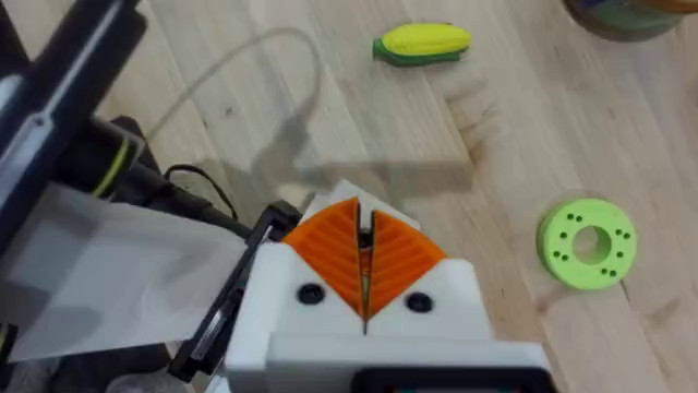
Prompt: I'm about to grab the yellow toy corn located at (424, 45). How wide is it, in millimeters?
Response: Approx. 37 millimeters.

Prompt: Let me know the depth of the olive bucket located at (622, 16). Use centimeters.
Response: Approx. 34.7 centimeters.

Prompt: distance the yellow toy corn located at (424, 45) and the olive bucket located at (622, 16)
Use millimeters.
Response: Approx. 171 millimeters.

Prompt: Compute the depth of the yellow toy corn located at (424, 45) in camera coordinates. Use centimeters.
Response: Approx. 36.1 centimeters.

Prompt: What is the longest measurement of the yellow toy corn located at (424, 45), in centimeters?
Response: Approx. 9.0 centimeters.

